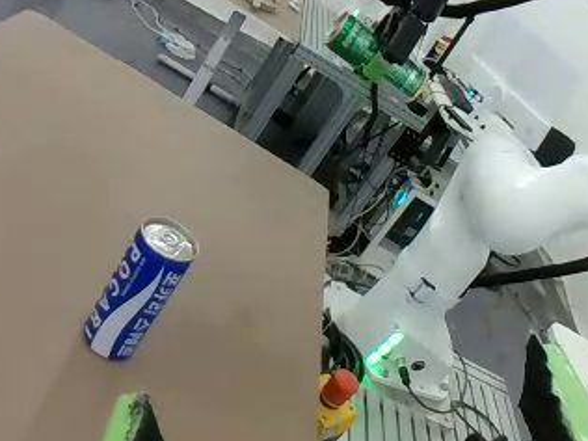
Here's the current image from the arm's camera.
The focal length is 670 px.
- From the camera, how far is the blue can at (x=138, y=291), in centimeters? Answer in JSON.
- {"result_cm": 53.6}
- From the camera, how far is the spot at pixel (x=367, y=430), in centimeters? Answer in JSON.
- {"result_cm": 90.6}
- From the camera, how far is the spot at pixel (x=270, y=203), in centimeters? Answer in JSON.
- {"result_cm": 97.9}
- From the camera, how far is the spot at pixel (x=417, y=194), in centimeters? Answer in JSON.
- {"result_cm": 283.0}
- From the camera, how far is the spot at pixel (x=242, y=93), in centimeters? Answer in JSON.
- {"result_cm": 341.2}
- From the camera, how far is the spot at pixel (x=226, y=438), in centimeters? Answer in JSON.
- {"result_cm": 58.6}
